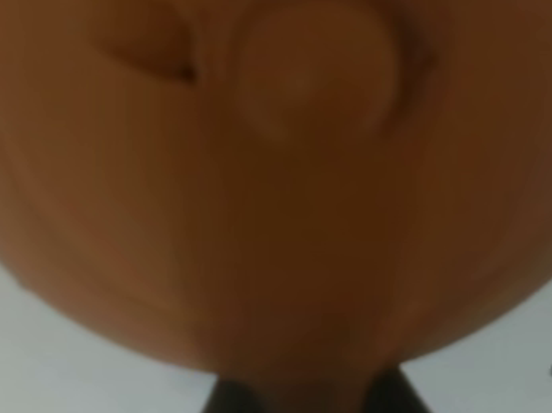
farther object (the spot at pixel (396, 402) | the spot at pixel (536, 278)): the spot at pixel (536, 278)
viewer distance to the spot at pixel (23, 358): 8in
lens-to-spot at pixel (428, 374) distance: 8in
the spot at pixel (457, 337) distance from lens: 8in
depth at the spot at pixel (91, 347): 8in
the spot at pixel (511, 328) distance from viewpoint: 8in
